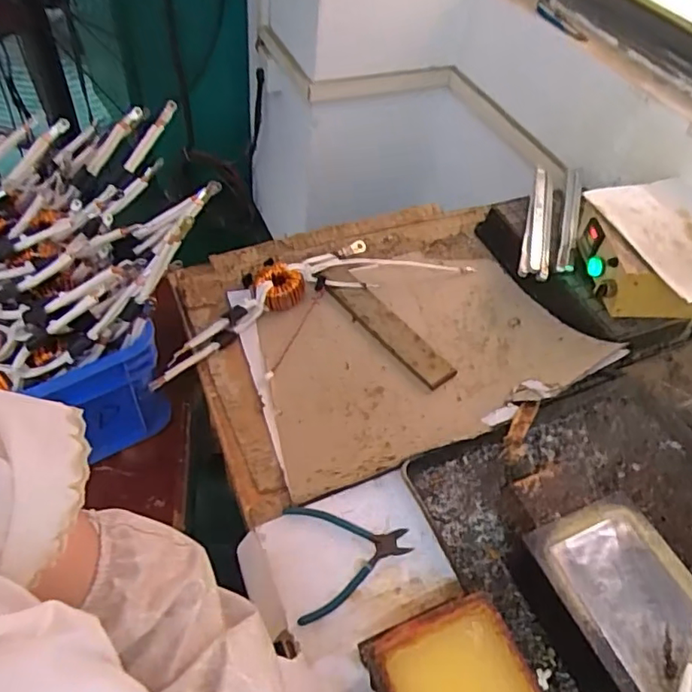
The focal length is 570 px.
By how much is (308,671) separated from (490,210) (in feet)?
2.686

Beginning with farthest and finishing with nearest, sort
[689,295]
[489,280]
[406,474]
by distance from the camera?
[489,280] > [689,295] > [406,474]

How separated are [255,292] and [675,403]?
64.8 centimetres

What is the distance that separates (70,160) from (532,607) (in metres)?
0.867

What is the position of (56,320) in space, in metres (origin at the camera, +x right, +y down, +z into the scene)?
(-0.346, -0.031, 0.682)

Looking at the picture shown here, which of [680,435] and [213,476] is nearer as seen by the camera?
[680,435]

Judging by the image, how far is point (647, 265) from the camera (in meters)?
0.815

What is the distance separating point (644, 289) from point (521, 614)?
19.51 inches

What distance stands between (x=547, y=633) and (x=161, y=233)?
2.191 feet

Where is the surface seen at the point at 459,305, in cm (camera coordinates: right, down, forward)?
(19.0, -6.9, 95.8)

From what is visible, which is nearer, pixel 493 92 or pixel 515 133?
pixel 515 133

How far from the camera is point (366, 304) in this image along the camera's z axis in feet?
3.069

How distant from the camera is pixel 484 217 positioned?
1091 millimetres

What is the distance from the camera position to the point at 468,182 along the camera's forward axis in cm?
161.3

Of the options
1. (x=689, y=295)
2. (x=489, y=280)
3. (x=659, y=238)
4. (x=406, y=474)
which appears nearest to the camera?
(x=406, y=474)

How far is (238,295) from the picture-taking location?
92.3 cm

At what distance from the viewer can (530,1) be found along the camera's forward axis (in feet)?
3.873

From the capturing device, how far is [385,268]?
0.970 metres

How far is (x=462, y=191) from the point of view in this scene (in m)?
1.637

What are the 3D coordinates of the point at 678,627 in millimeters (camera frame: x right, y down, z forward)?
(316, 268, 543)

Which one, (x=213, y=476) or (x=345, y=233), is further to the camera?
(x=213, y=476)

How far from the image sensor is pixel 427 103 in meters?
1.410

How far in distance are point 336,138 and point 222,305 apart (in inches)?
34.38
